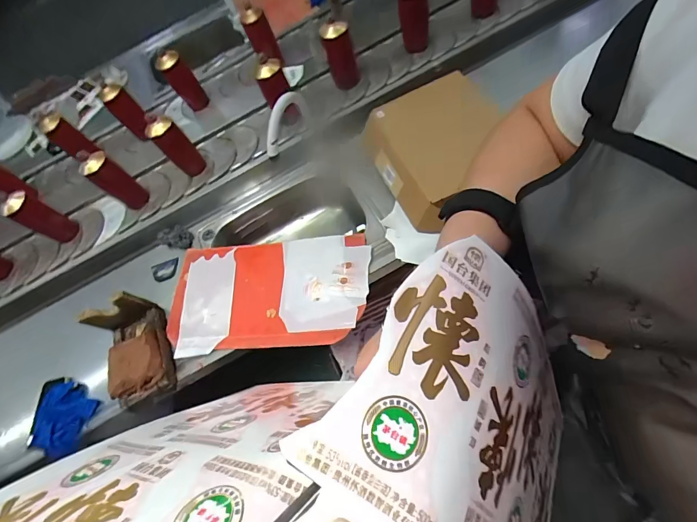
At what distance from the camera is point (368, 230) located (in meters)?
0.898

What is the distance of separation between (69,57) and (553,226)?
1809 mm

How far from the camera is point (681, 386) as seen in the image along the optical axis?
0.584 ft

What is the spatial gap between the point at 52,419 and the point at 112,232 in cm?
51.6

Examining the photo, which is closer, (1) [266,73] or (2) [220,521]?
(2) [220,521]

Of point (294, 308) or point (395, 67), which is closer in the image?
point (294, 308)

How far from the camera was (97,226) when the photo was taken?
107.9cm

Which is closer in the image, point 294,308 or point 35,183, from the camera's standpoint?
point 294,308

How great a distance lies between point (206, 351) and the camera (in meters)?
0.828

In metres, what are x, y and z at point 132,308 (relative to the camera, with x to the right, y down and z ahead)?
(-0.504, 0.110, 0.848)

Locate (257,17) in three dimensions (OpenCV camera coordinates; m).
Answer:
(-0.264, -0.707, 1.055)

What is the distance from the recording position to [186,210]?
1061 mm

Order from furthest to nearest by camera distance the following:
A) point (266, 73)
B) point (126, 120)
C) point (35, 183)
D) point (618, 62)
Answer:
point (35, 183) → point (126, 120) → point (266, 73) → point (618, 62)

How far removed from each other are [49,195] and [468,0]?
5.329ft

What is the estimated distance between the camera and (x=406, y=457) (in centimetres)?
17.8

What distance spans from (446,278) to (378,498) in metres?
0.120

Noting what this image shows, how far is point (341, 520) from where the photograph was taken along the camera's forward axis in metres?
0.171

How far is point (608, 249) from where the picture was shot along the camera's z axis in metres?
0.196

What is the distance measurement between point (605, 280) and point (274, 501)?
0.209 metres

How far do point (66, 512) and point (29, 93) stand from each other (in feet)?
5.576

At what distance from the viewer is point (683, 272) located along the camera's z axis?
168 millimetres

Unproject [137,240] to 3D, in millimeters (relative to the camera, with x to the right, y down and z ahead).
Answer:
(-607, -59, 1046)

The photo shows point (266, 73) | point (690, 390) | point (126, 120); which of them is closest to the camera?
point (690, 390)
